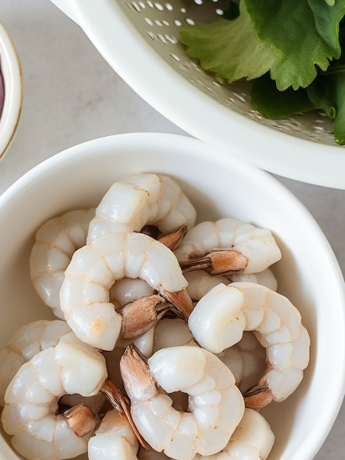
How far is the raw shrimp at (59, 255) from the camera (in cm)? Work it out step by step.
Opposite edges: (93, 207), (60, 318)
Physical size ≈ 4.3 cm
Apparent size = sqrt((93 - 60)^2 + (318 - 207)^2) = 116 px
Focal length ≈ 1340 px
Distance = focal length * physical size / apparent size = 1340 * 4.3 / 116 = 49.7 cm
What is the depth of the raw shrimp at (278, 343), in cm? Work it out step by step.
Opposite edges: (215, 286), (295, 389)
Physical size ≈ 4.5 cm
Apparent size = sqrt((295 - 215)^2 + (389 - 286)^2) = 130 px
Distance = focal length * physical size / apparent size = 1340 * 4.5 / 130 = 46.4 cm
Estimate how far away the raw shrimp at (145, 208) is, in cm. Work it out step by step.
Opposite edges: (89, 224), (195, 210)
Physical size ≈ 3.8 cm
Apparent size = sqrt((195 - 89)^2 + (224 - 210)^2) = 107 px
Distance = focal length * physical size / apparent size = 1340 * 3.8 / 107 = 47.6 cm
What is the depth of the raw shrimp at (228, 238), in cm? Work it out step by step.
Opposite edges: (180, 243), (281, 257)
Physical size ≈ 3.7 cm
Apparent size = sqrt((281 - 180)^2 + (257 - 243)^2) = 102 px
Distance = focal length * physical size / apparent size = 1340 * 3.7 / 102 = 48.6 cm
